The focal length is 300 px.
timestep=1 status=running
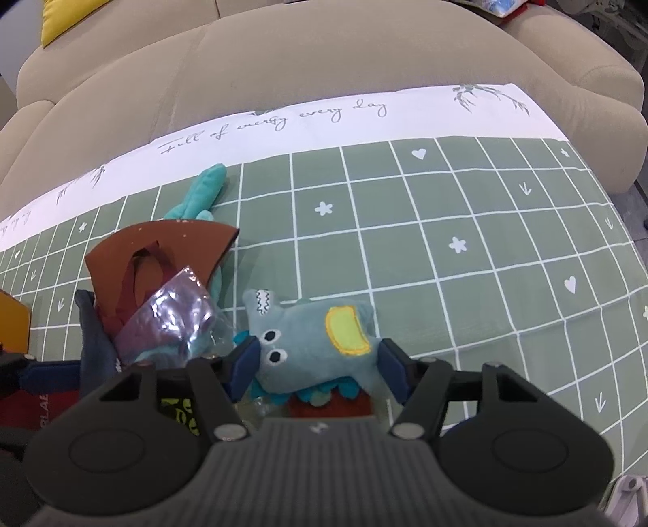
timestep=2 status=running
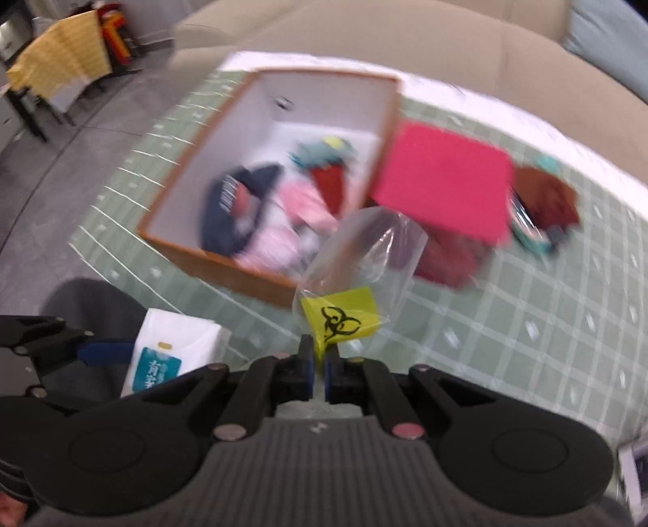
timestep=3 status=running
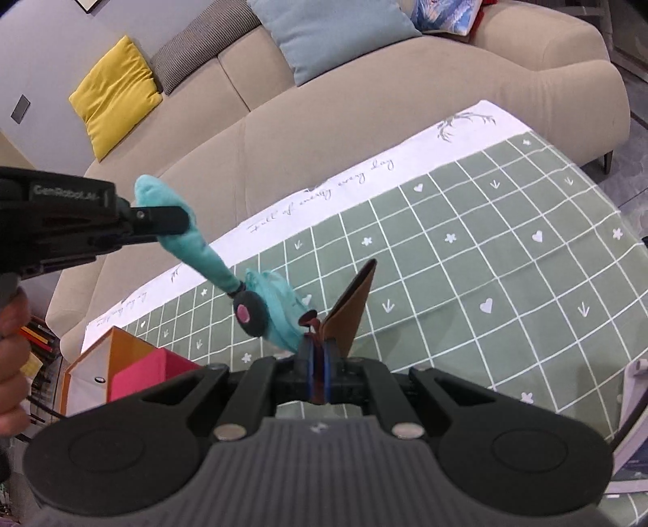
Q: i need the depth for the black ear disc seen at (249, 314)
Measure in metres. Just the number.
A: 0.213
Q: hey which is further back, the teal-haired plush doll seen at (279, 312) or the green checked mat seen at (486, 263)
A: green checked mat
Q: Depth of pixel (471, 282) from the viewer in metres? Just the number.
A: 0.285
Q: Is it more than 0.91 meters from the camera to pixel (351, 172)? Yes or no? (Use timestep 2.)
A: No
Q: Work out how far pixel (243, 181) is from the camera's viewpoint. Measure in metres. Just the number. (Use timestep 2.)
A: 0.377
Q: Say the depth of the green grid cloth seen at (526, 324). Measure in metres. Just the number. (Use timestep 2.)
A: 0.296
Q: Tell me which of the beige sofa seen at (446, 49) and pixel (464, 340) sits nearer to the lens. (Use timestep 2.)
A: pixel (464, 340)
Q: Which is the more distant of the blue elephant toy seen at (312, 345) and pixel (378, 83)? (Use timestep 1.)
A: pixel (378, 83)
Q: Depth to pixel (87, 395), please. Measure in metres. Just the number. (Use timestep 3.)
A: 0.414
